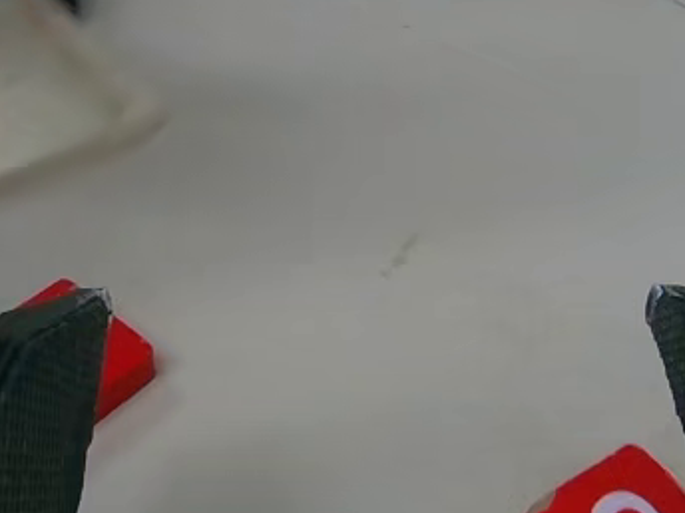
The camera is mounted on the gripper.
Looking through the camera, the surface at (377, 243) is about 7.9 inches away.
From where the picture was taken, the surface at (204, 434) is about 6.1 inches away.
From the surface at (228, 456) to the surface at (341, 331) it is 1.6 inches.
Depth comparison of the surface at (228, 456) and the surface at (341, 331): the farther is the surface at (341, 331).
Depth-wise, the surface at (46, 62) exceeds the surface at (74, 227) by 2.0 inches.
The depth at the surface at (24, 432) is 2.8 inches.
The Euclidean distance from the surface at (74, 227) to the surface at (204, 434) measures 2.6 inches.
